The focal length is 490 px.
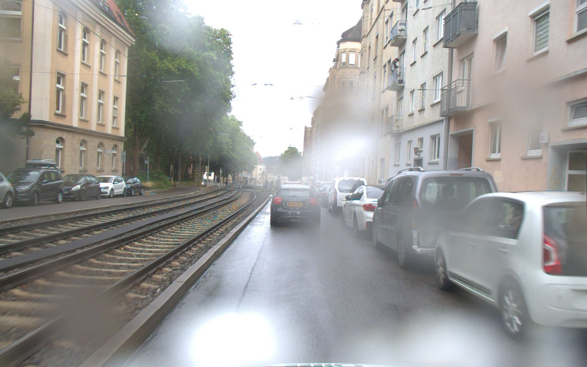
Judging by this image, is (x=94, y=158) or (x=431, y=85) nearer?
(x=431, y=85)

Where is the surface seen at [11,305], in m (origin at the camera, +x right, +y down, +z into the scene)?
(-3.39, 1.41, 5.83)

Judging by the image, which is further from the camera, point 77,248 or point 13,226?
point 13,226

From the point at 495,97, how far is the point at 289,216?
7904 millimetres

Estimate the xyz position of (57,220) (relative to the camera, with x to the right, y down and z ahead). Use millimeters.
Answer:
(-7169, 1122, 14699)

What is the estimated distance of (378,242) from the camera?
12277 mm

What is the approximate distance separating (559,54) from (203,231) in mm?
11015

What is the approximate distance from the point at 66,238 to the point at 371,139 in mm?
32262

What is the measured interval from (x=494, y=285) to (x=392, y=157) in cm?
2781

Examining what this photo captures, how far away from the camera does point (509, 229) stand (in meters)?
5.48

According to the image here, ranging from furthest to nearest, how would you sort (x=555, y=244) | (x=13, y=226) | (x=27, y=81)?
(x=27, y=81) → (x=13, y=226) → (x=555, y=244)

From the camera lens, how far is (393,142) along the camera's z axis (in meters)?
32.7

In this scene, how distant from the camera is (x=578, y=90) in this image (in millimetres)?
12003

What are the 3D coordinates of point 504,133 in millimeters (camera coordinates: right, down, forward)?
(6701, -1445, 16043)

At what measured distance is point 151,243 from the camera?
39.8ft

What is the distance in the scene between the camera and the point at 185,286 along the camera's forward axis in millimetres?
6562

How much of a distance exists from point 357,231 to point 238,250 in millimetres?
3886

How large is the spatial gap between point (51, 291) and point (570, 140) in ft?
38.3

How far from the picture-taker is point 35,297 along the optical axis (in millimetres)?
6335

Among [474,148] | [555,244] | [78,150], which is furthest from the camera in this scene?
[78,150]

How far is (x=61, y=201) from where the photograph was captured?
25.2 m

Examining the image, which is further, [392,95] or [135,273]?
[392,95]

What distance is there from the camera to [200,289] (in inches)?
273
